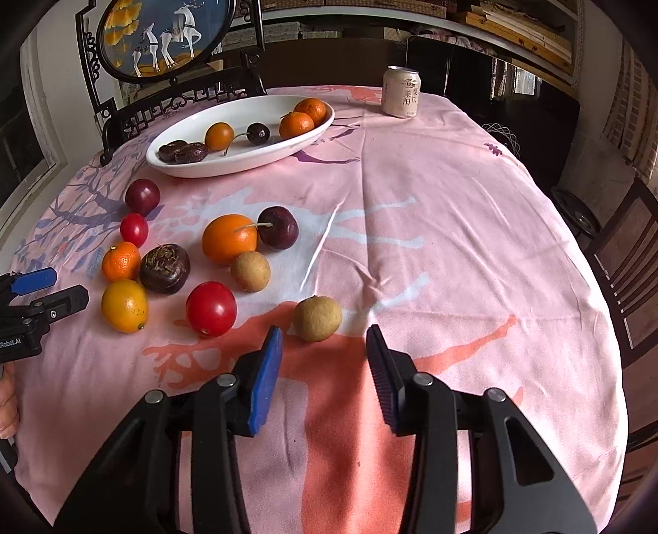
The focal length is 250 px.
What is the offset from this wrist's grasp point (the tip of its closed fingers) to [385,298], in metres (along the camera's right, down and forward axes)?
(0.035, -0.018, 0.021)

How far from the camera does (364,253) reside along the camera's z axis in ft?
0.573

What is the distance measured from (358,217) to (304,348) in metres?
0.114

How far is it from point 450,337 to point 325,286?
8.4 cm

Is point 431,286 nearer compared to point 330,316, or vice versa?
point 330,316

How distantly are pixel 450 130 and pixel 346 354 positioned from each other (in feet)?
1.220

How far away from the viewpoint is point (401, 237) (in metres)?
0.183

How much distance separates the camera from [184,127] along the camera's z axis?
0.313m

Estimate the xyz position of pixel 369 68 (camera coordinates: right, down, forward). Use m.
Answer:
(0.193, -0.871, 0.836)

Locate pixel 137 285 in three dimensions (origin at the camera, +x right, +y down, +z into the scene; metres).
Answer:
(-0.125, 0.012, 0.134)

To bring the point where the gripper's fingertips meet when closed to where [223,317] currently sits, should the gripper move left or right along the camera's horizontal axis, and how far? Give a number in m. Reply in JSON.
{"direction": "left", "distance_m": 0.056}

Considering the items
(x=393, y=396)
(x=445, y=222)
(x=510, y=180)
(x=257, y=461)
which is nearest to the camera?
(x=393, y=396)

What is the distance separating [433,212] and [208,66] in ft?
4.357

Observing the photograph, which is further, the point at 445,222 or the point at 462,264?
the point at 445,222

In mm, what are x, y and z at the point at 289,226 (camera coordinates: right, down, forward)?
(-24, -27, 165)

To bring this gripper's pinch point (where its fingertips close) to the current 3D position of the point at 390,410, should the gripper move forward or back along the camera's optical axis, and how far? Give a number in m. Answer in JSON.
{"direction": "back", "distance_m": 0.058}

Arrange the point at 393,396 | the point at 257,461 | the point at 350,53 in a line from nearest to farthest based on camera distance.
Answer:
the point at 393,396 < the point at 257,461 < the point at 350,53

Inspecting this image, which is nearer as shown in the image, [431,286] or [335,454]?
[335,454]

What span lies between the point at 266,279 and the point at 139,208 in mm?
174

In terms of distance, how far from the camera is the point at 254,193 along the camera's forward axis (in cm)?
22.2

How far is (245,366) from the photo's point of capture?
0.087 m

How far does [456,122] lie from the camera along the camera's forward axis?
35.8cm

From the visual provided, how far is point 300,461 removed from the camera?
0.096 meters

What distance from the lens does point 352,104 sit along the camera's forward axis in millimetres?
407

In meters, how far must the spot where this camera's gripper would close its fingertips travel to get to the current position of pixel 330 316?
0.013

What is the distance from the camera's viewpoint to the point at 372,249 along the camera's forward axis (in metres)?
0.177

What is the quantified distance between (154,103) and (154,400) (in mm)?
595
